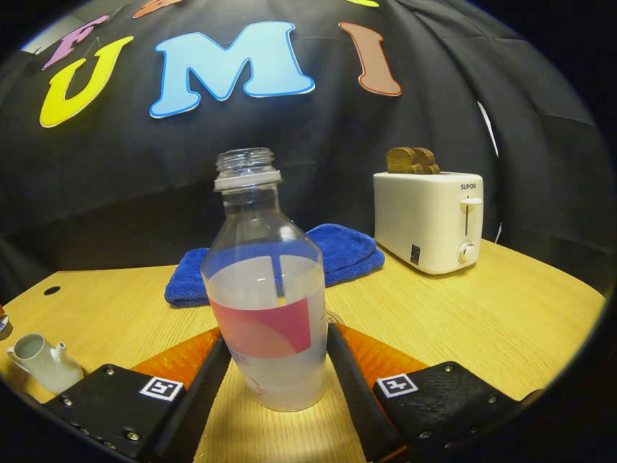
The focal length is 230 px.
From the surface at <295, 269>, how far is the surface at <141, 261>, in cm? A rough figure will do.
49 cm
Which one is more distant from the lens: the surface at <361, 108> or the surface at <274, 71>?
the surface at <361, 108>
Tell which is farther away: the surface at <251, 145> or the surface at <458, 229>.
the surface at <251, 145>
Are the camera and the surface at <295, 269> separated by more than 15 cm?
no
Between the surface at <439, 339> and the surface at <141, 261>, which is further from where the shot was taken?
the surface at <141, 261>
How far apart, point to point, are the surface at <361, 108> and the surface at <251, 145>, in cm? A rough figure will do.
29 cm
Between the surface at <274, 71> and the surface at <439, 339>, what's the distance, in cm? A rough figure will do.
60 cm
